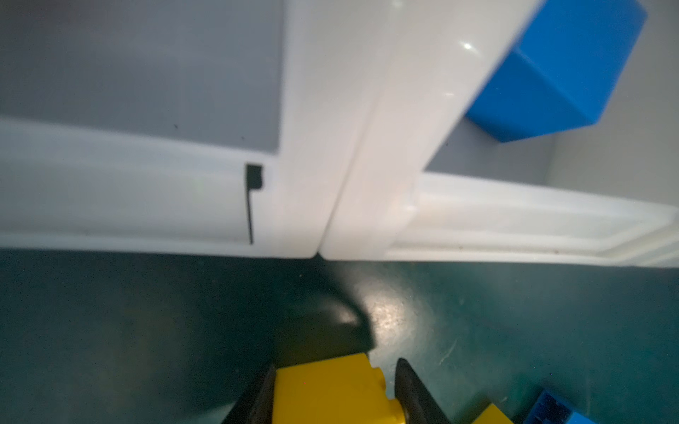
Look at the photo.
Say how far the spot at (97, 358) is from the yellow brick near (324, 389). No need to be exact. It may not be in the frame, in which case answer "NOT_FOUND".
8 cm
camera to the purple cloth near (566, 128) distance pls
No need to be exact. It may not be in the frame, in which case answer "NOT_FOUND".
NOT_FOUND
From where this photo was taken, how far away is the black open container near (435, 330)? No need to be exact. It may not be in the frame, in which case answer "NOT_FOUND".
NOT_FOUND
